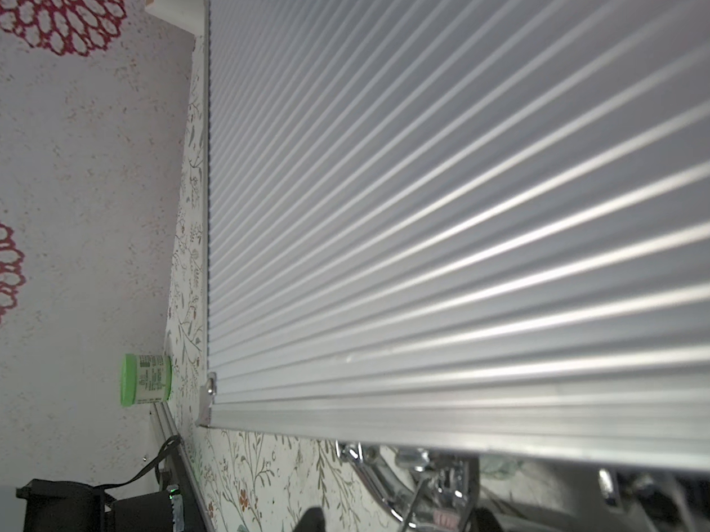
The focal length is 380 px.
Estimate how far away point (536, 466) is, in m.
0.111
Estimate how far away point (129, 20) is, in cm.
53.6
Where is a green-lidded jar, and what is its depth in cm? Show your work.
Location: (148, 369)
Opposite edges: (145, 402), (147, 355)
Span in the image = √((147 − 145)² + (402 − 355)²) = 47 px
True span ≈ 6.1 cm
Distance = focal length × true span / span in the image = 380 × 6.1 / 47 = 49.3 cm
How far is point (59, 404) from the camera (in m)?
0.595
